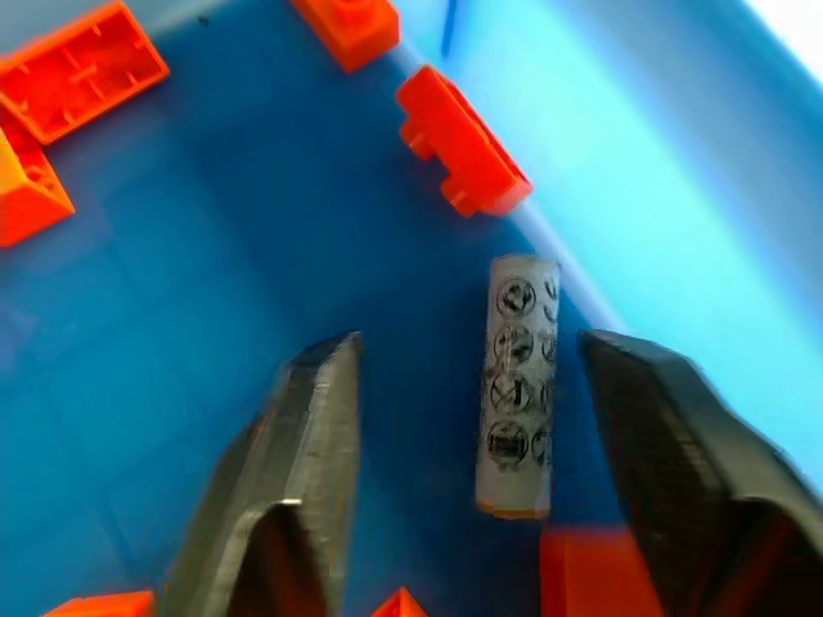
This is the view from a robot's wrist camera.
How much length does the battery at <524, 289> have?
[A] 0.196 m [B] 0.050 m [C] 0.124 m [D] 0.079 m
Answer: [B] 0.050 m
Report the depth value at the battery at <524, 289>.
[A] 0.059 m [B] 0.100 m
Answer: [B] 0.100 m
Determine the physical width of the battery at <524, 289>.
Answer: 0.013 m
